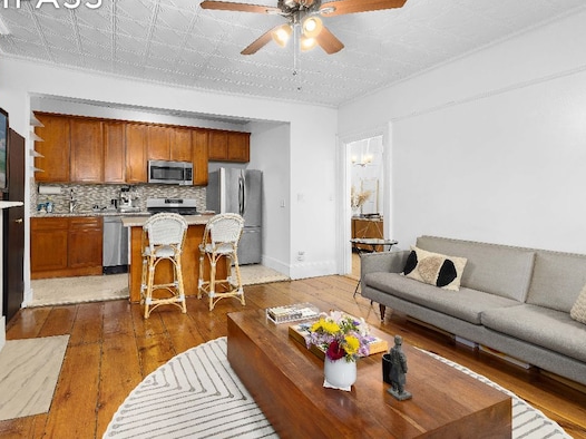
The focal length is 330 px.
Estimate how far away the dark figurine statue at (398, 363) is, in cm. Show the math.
Endpoints: (396, 335), (404, 400)
Physical span ≈ 28.5 cm
Span in pixels = √((404 - 396)² + (400 - 335)²) = 65 px
Depth = focal length × physical span / span in pixels = 330 × 28.5 / 65 = 144.7 cm
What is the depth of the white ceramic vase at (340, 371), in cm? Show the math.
Endpoints: (343, 357), (343, 390)
Physical span ≈ 14.8 cm
Span in pixels = 390 - 357 = 33 px
Depth = focal length × physical span / span in pixels = 330 × 14.8 / 33 = 148.0 cm
